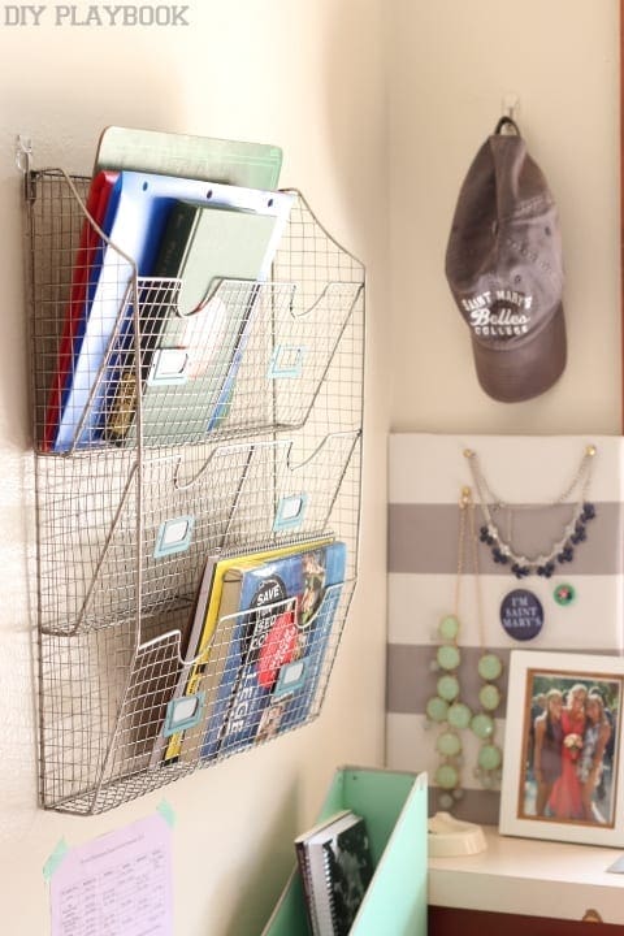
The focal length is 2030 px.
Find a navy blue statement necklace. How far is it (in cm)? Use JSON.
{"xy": [559, 545], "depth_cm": 231.6}
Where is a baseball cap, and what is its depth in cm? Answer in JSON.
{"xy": [508, 268], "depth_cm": 221.9}
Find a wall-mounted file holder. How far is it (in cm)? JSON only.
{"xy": [181, 493], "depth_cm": 187.7}
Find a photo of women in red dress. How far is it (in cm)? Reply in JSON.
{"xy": [570, 748], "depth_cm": 228.4}
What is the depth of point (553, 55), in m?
2.313
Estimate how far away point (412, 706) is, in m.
2.376
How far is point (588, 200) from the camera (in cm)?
231.2
